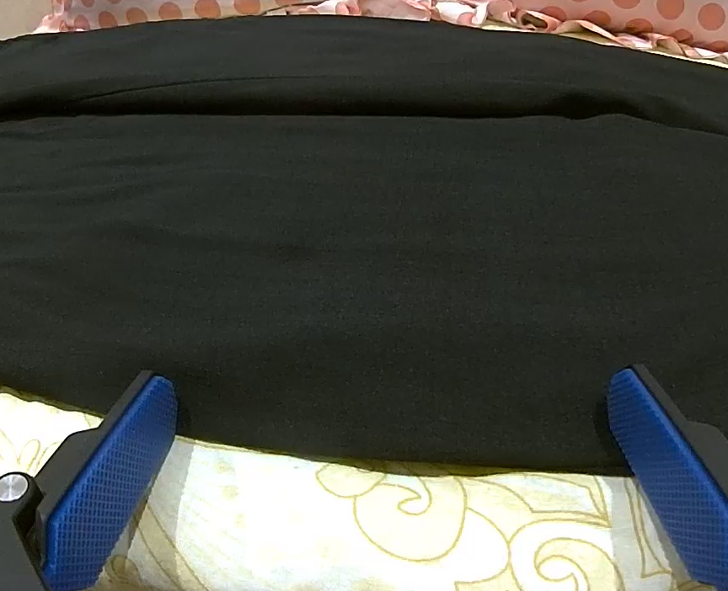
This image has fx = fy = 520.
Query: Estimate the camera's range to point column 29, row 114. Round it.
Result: 11 inches
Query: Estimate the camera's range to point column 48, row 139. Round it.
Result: 10 inches
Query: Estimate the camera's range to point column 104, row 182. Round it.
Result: 8 inches
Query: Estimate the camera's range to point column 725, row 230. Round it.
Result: 6 inches
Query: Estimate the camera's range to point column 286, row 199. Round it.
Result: 7 inches
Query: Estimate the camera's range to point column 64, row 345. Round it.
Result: 5 inches
